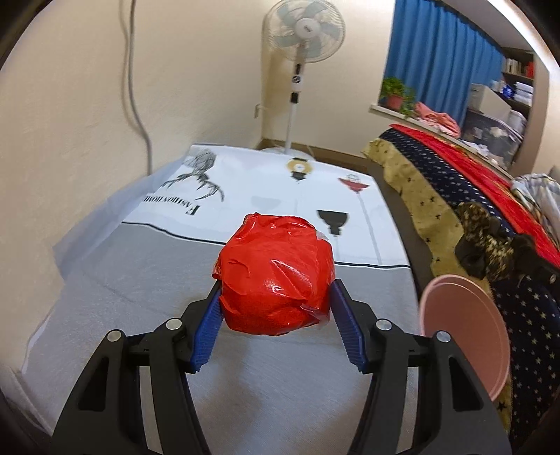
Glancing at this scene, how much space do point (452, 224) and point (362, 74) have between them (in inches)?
49.33

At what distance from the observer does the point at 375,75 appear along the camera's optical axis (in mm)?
1101

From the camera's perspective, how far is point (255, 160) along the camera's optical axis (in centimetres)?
49.2

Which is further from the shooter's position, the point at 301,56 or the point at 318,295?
the point at 301,56

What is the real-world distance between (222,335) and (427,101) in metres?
2.502

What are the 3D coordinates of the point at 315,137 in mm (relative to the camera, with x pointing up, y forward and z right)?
(660, 1455, 251)

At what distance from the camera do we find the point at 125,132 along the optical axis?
0.259 meters

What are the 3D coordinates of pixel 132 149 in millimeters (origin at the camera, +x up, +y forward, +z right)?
(138, 291, -256)

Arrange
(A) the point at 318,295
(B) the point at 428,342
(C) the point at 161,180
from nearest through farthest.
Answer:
1. (B) the point at 428,342
2. (A) the point at 318,295
3. (C) the point at 161,180

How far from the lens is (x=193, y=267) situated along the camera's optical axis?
0.831ft

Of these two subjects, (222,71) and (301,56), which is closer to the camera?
(222,71)

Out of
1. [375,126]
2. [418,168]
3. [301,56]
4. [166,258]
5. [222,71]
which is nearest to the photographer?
[166,258]

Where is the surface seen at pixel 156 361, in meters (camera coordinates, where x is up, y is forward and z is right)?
(-0.043, 0.052, -0.040)

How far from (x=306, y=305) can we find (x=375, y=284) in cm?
20.5

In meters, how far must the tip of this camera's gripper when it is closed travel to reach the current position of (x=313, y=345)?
0.112

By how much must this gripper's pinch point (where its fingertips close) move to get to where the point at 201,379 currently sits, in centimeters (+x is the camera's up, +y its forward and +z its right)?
(-10.4, 2.2, -7.3)

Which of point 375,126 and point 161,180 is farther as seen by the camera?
point 375,126

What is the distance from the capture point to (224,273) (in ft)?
0.344

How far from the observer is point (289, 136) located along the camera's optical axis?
4.199 feet

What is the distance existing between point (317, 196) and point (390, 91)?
5.153 ft

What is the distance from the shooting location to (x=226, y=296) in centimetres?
9.9

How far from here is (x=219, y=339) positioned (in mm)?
189

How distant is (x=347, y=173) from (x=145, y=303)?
0.496m

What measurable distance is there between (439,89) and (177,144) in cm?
246.9

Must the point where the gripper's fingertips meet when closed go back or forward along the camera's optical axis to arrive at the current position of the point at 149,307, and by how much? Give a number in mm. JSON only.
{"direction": "forward", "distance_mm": 68}

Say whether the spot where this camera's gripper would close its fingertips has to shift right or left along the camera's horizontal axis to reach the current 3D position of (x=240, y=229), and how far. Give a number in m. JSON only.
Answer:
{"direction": "left", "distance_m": 0.023}

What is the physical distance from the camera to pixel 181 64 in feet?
1.088
